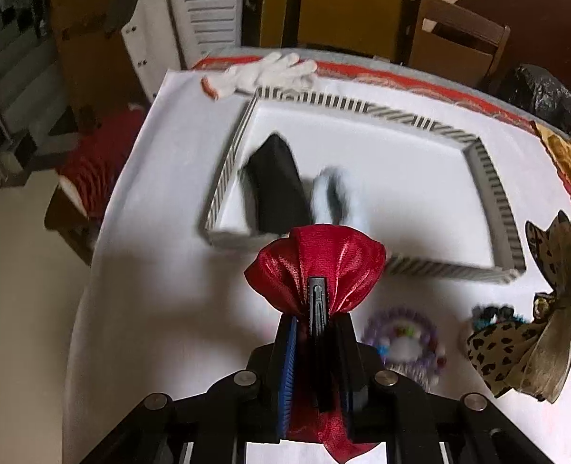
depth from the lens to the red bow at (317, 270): I'd say 4.5 inches.
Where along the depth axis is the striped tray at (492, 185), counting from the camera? Close to 12.2 inches.
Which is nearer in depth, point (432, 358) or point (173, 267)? Point (432, 358), I think.
